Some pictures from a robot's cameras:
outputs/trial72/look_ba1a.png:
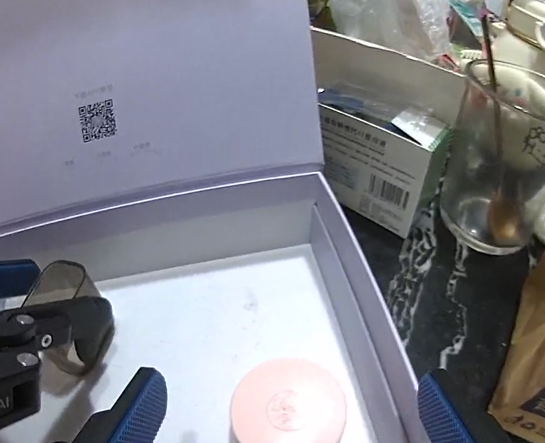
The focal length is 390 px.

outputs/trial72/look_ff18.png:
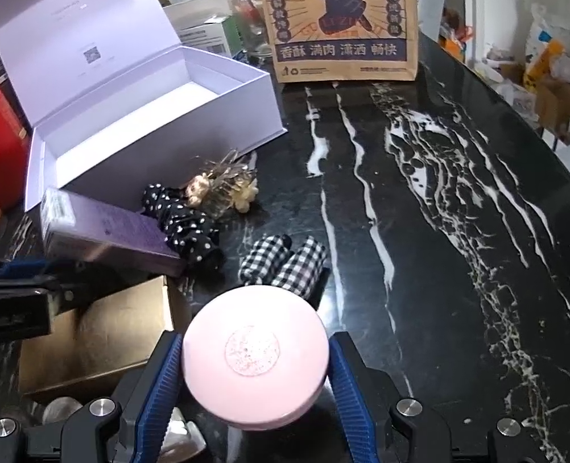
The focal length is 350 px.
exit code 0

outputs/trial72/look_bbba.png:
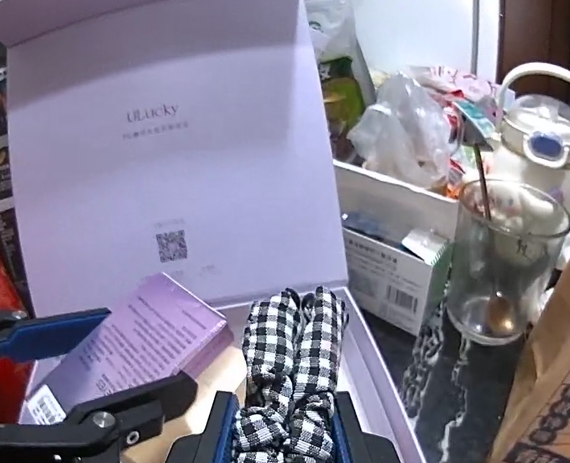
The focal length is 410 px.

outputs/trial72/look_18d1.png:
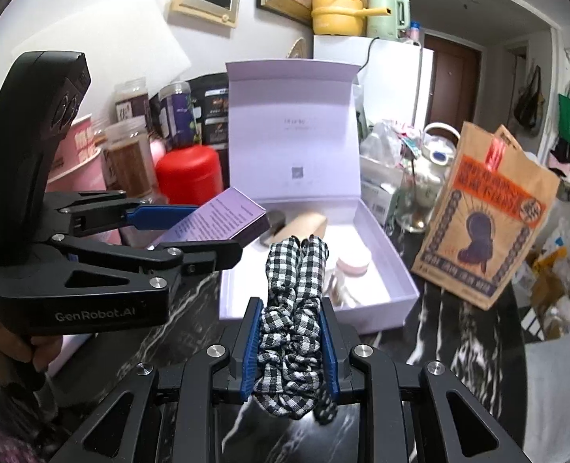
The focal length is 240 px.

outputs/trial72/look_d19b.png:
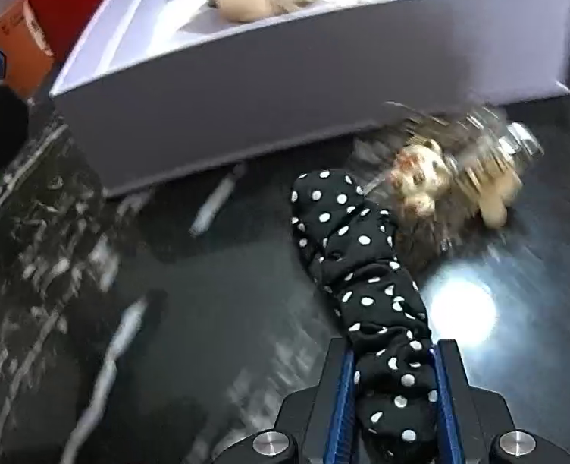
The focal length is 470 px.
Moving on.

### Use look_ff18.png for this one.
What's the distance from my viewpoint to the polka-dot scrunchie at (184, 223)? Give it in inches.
Roughly 8.2 inches from the viewpoint.

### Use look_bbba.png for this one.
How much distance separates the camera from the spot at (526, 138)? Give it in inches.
It's 11.6 inches away.

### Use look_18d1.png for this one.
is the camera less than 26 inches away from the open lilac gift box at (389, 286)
yes

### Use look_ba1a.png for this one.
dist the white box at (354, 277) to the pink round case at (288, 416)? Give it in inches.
Somewhere around 2.6 inches.

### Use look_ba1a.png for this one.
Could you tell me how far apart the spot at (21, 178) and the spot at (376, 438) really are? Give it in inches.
Roughly 8.7 inches in a straight line.

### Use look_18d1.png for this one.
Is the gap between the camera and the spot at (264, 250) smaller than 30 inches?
yes

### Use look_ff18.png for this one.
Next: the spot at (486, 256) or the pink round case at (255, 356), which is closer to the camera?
That's the pink round case at (255, 356).

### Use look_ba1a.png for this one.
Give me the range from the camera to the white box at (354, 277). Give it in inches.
About 6.7 inches.

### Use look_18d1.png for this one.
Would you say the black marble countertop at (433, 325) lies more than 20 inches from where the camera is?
no

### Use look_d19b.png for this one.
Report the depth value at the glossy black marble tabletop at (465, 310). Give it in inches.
Approximately 5.3 inches.

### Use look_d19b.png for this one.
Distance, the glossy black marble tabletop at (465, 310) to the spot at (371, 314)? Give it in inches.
I get 1.5 inches.

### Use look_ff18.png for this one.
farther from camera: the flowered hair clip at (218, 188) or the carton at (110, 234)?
The flowered hair clip is the farther one.

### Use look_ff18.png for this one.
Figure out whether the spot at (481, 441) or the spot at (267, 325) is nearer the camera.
The spot at (481, 441), I think.

